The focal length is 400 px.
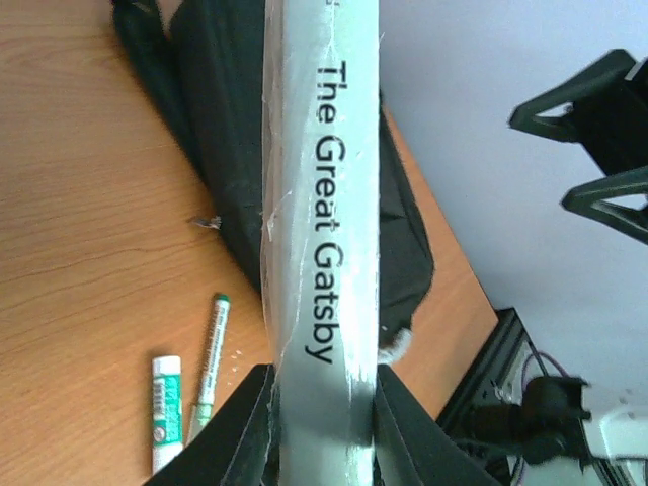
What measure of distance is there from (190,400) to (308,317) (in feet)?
0.905

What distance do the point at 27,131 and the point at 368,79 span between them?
1.073 feet

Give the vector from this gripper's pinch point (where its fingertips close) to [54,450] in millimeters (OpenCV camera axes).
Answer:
(-166, 93, 148)

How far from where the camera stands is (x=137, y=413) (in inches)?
11.06

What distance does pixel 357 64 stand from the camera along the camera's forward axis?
0.081 metres

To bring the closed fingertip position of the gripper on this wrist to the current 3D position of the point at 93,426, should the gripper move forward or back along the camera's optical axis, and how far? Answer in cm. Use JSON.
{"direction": "forward", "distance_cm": 16.6}

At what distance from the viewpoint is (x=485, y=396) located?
22.91 inches

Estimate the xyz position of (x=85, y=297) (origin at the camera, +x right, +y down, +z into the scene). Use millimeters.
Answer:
(-171, 38, 287)

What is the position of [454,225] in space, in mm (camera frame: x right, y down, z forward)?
(270, -40, 796)

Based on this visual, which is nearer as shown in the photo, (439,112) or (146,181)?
(146,181)

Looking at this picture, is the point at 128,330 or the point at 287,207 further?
the point at 128,330

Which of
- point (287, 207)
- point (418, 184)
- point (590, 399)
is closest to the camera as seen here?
point (287, 207)

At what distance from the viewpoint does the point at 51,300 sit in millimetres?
272

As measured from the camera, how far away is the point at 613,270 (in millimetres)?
658

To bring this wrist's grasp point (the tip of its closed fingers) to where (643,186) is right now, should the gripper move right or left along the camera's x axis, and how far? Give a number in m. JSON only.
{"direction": "right", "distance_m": 0.174}

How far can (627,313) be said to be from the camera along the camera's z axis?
2.181 ft

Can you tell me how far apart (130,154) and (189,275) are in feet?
0.400

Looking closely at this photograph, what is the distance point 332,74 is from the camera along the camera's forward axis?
0.079 meters

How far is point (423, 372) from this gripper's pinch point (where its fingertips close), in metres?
0.462

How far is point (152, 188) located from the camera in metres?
0.354

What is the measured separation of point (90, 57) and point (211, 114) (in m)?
0.122

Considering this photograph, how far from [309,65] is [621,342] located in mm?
828

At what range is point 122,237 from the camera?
12.61 inches

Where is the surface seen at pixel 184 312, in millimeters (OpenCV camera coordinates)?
(-114, 57, 333)

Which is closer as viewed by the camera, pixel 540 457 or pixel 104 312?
pixel 104 312

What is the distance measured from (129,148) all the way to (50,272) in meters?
0.132

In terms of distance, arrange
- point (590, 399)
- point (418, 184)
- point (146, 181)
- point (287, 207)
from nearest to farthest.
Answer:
1. point (287, 207)
2. point (146, 181)
3. point (590, 399)
4. point (418, 184)
